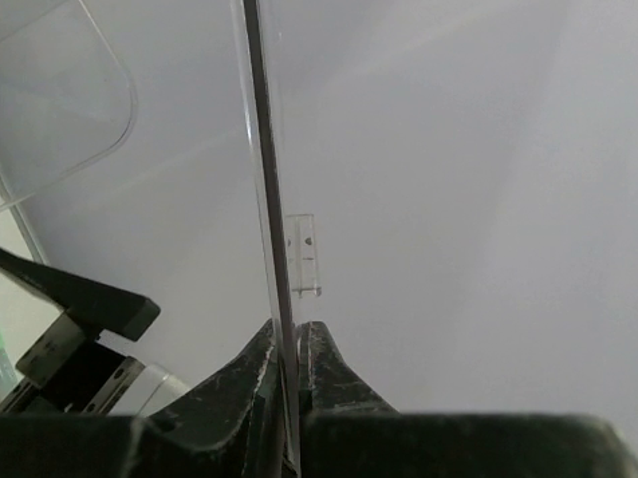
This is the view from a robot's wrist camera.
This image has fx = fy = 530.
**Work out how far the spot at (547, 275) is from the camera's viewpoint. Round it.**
63 cm.

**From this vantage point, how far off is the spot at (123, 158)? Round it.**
70 cm.

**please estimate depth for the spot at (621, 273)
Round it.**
62 cm.

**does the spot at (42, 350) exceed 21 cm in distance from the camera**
Yep.

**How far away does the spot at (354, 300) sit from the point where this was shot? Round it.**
67 cm.

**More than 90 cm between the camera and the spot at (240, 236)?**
Nope.

